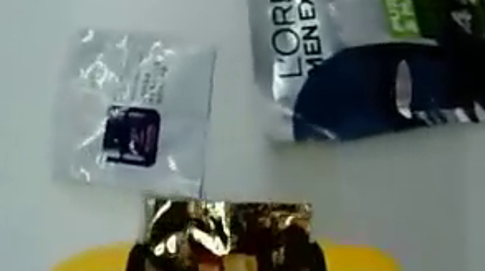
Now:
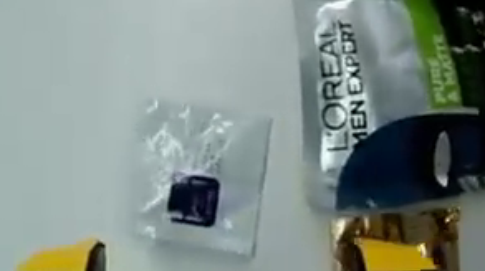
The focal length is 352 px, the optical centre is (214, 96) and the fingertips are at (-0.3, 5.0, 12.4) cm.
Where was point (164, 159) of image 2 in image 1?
[99, 92]
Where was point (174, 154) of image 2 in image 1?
[110, 86]
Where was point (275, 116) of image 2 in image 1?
[221, 44]
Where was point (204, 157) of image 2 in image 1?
[143, 88]
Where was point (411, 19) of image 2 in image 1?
out of view
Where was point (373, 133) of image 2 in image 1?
[328, 59]
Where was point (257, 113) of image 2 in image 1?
[201, 41]
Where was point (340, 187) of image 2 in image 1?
[295, 117]
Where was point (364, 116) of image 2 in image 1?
[318, 41]
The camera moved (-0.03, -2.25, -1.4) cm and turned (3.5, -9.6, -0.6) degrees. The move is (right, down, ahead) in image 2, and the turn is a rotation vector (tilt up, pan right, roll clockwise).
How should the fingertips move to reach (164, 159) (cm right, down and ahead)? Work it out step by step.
Match in image 1: (99, 92)
Lens distortion: small
Without the rotation = (99, 92) rotated by (-3.5, 9.6, 0.6) degrees = (161, 112)
Disparity in y = 112 - 159 = -47 px
Pixels from centre = 112 - 96 = 16 px
Depth = (focal length * move down - pixels from centre * move ahead) / disparity = (352 * (-2.25) - 16 * (-1.4)) / (-47) = (-792 - (-22.4)) / (-47) = -769.6 / (-47) = 16.4 cm
Right of the camera = (x - centre x) * depth / focal length = (164 - 214) * 16.4 / 352 = -2.3 cm
Down from the camera = (y - centre y) * depth / focal length = (159 - 96) * 16.4 / 352 = 2.9 cm
Offset = (right, down, depth) - fingertips = (-2.3, 2.9, 16.4) - (-0.3, 5.0, 12.4) = (-2.0, -2.1, 4.0) cm
Would the fingertips close on that exact spot? no
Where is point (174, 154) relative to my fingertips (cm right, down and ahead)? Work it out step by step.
Match in image 1: (110, 86)
Lens distortion: small
Without the rotation = (110, 86) rotated by (-3.5, 9.6, 0.6) degrees = (172, 107)
Disparity in y = 107 - 154 = -47 px
Pixels from centre = 107 - 96 = 11 px
Depth = (focal length * move down - pixels from centre * move ahead) / disparity = (352 * (-2.25) - 11 * (-1.4)) / (-47) = (-792 - (-15.4)) / (-47) = -776.6 / (-47) = 16.5 cm
Right of the camera = (x - centre x) * depth / focal length = (174 - 214) * 16.5 / 352 = -1.9 cm
Down from the camera = (y - centre y) * depth / focal length = (154 - 96) * 16.5 / 352 = 2.7 cm
Offset = (right, down, depth) - fingertips = (-1.9, 2.7, 16.5) - (-0.3, 5.0, 12.4) = (-1.6, -2.3, 4.1) cm
Would the fingertips close on that exact spot? no
